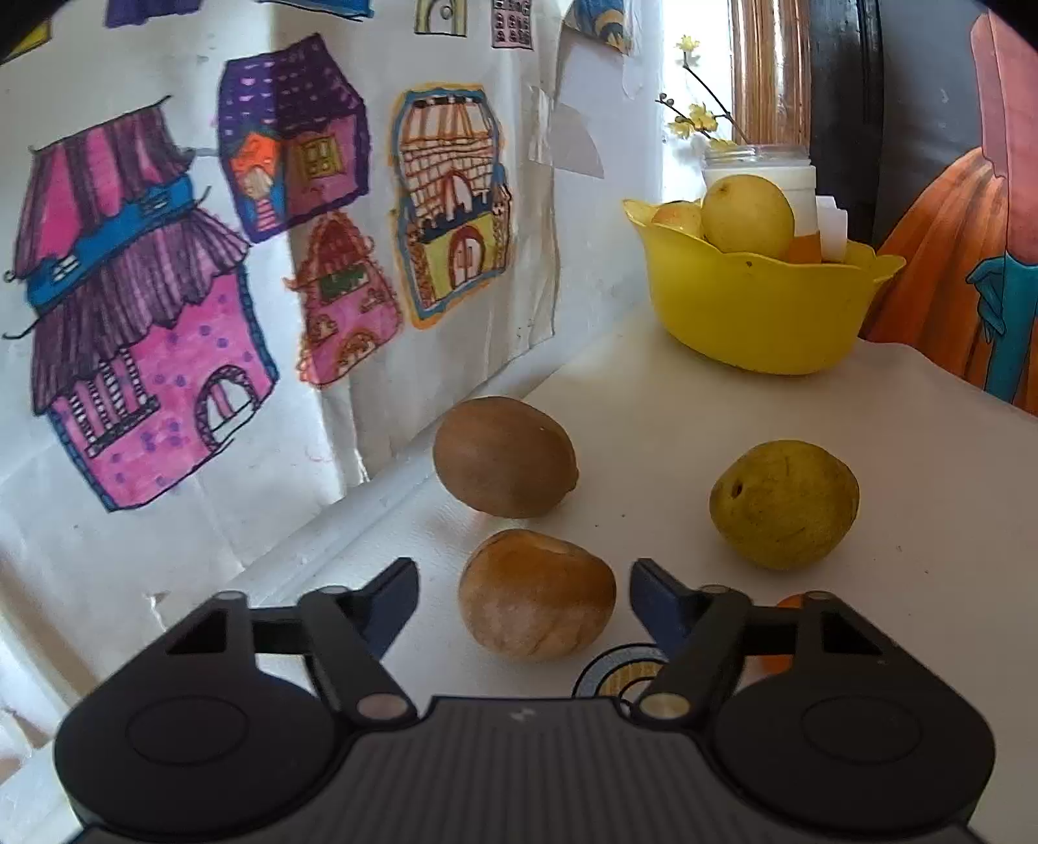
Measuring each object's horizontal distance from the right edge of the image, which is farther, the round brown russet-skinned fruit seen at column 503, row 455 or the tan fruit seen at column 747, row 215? The round brown russet-skinned fruit.
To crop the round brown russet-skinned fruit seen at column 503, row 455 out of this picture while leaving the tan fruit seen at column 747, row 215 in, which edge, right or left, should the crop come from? Left.
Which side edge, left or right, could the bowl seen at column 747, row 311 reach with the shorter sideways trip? Right.
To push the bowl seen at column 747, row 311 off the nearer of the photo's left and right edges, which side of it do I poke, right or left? Left.
